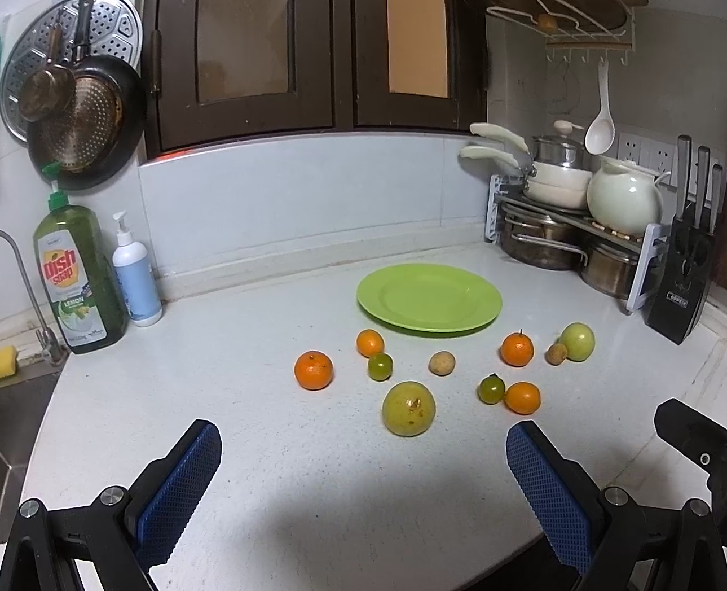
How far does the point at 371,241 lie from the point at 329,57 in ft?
1.287

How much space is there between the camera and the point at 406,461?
0.272 meters

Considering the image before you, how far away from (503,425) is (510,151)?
67.0cm

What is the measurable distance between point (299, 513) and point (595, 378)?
36.7 centimetres

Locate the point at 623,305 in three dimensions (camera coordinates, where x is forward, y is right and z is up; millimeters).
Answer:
(524, 493, -7)

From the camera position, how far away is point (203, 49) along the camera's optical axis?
1.559ft

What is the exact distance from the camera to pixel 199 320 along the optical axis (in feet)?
1.622

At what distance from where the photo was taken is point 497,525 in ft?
0.680

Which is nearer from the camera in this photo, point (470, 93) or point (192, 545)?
point (192, 545)

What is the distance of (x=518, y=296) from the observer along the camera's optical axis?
54.6cm

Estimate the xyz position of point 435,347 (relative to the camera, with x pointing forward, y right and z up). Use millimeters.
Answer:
(422, 90, -65)

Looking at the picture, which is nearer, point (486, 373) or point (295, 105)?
point (486, 373)

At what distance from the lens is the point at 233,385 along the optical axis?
363mm

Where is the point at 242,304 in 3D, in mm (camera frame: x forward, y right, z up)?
(536, -195, -13)

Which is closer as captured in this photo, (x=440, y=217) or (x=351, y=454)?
(x=351, y=454)

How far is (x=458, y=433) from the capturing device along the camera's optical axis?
29.8 centimetres

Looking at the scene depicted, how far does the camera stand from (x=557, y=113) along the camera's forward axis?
63.3 centimetres

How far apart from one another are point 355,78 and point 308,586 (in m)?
0.771

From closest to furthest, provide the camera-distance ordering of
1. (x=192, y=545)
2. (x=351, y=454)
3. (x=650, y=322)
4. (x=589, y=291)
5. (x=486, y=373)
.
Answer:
1. (x=192, y=545)
2. (x=351, y=454)
3. (x=486, y=373)
4. (x=650, y=322)
5. (x=589, y=291)

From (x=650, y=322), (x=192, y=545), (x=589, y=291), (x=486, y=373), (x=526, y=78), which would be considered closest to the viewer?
(x=192, y=545)

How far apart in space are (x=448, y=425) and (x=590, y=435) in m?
0.153

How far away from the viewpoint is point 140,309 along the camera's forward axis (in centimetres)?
46.5

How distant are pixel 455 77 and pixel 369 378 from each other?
71.6 cm
